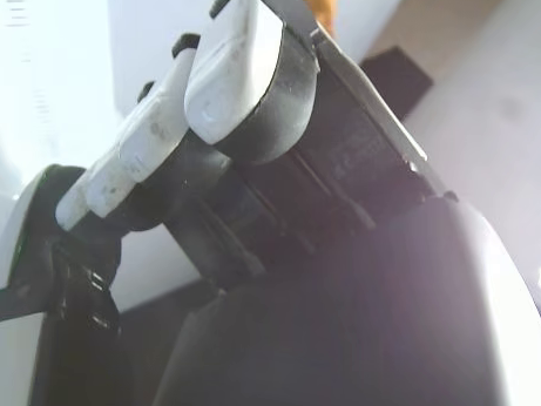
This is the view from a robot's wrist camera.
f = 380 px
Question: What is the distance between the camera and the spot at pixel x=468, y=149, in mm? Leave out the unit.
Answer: 508

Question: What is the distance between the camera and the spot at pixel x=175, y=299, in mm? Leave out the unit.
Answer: 711

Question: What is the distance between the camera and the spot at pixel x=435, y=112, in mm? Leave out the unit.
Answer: 524

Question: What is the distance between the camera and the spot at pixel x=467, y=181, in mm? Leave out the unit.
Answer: 527

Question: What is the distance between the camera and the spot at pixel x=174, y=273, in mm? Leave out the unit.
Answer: 643

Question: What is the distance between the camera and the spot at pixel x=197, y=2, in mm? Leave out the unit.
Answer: 247

